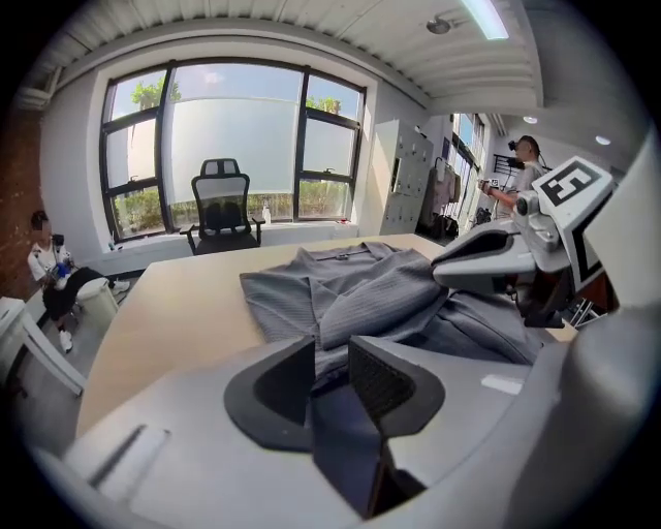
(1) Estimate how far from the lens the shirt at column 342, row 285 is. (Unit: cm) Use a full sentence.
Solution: Seen from the camera, the shirt at column 342, row 285 lies at a depth of 27.2 cm.
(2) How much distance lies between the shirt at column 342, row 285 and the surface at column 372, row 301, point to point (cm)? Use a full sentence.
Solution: The real-world distance between the shirt at column 342, row 285 and the surface at column 372, row 301 is approximately 10.6 cm.
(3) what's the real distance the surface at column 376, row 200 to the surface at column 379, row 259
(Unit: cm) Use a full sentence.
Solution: The actual distance between the surface at column 376, row 200 and the surface at column 379, row 259 is close to 181.7 cm.
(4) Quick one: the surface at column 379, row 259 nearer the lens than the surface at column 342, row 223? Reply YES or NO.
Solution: YES.
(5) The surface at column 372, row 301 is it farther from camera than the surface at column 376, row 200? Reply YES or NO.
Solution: NO.
